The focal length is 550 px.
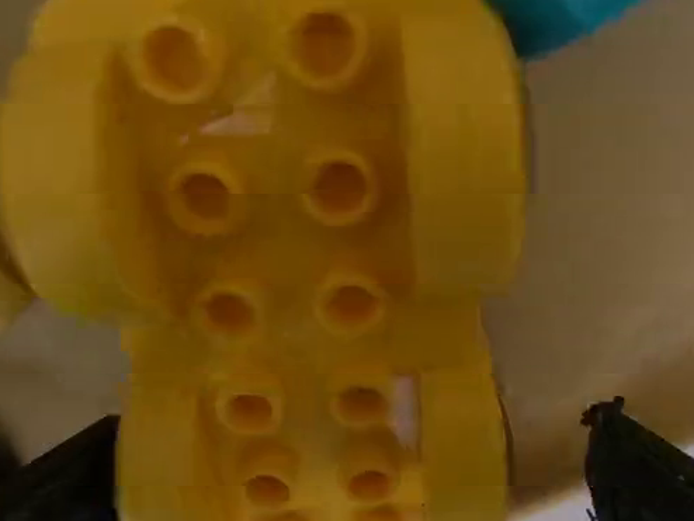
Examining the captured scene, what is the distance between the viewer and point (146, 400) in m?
0.08

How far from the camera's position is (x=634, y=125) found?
83mm

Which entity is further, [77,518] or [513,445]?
[513,445]

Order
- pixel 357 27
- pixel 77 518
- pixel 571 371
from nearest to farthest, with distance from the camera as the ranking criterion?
1. pixel 357 27
2. pixel 77 518
3. pixel 571 371

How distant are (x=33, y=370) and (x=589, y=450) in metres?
0.10

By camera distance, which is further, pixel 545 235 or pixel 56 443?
pixel 56 443

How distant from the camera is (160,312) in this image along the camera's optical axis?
0.07m

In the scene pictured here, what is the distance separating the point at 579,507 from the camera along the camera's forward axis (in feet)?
0.41

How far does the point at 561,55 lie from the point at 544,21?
18mm

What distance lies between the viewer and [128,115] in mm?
61

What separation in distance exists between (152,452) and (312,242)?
0.04m

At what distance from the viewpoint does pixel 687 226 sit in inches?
3.57

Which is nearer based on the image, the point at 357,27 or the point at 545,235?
the point at 357,27

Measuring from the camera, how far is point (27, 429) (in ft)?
0.37

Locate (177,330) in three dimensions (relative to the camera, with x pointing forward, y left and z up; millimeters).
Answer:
(76, 23, -10)

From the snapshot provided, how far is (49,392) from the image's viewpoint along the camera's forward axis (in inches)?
4.32

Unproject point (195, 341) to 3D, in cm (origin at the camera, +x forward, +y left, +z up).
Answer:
(7.7, 2.1, -1.1)

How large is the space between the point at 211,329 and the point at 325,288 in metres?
0.02

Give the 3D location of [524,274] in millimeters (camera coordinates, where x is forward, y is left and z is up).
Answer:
(96, -31, -2)

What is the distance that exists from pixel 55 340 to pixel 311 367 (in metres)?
0.06

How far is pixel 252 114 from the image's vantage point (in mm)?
61

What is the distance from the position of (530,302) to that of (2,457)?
0.370 feet

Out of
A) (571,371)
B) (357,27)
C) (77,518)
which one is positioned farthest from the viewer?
(571,371)
